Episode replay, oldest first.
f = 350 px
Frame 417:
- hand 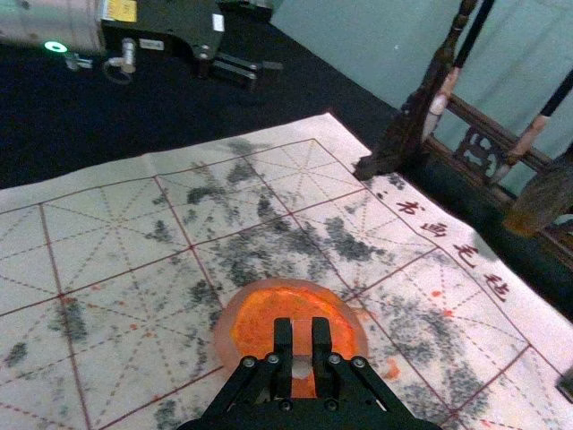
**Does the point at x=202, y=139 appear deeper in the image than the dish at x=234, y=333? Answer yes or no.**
yes

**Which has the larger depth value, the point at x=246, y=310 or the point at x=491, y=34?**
The point at x=491, y=34, it's more distant.

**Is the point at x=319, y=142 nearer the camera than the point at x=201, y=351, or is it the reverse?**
the point at x=201, y=351

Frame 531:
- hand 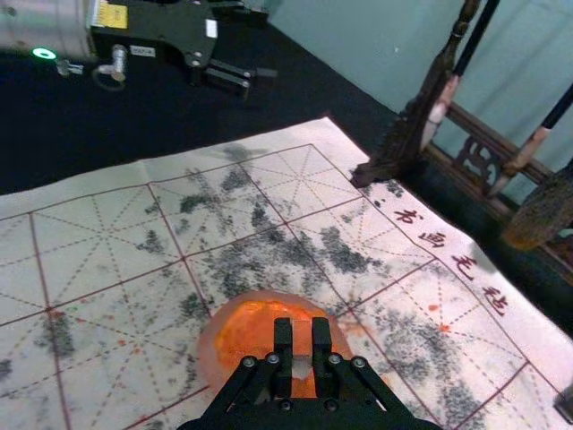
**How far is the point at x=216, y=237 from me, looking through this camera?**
About 30.8 cm.

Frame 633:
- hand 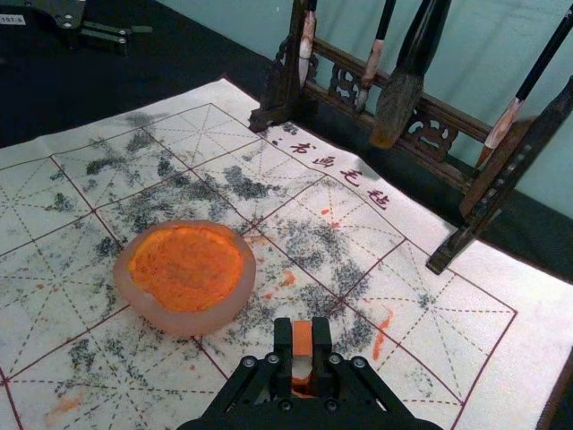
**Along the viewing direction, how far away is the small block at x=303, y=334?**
Approximately 15.0 cm.

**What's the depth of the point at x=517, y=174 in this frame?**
25.2 cm, roughly.

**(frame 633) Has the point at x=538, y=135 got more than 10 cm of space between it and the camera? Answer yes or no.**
yes

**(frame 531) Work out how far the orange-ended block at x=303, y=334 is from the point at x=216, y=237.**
Best guess: 17.3 cm.

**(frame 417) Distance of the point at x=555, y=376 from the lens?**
25.3 cm, roughly.

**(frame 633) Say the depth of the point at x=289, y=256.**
The camera is 29.3 cm from the point at x=289, y=256.

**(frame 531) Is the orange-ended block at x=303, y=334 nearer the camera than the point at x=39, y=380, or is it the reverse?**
I'd say the orange-ended block at x=303, y=334.

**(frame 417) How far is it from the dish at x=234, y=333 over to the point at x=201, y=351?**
I'd say 3.0 cm.

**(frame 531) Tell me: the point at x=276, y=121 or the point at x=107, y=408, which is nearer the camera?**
The point at x=107, y=408 is nearer.

